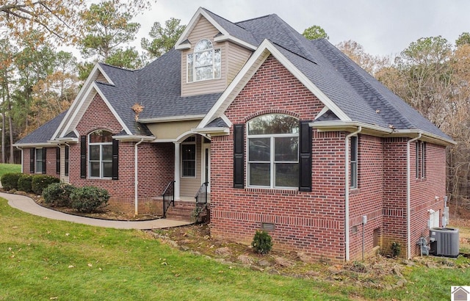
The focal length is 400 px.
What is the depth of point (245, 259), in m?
8.859
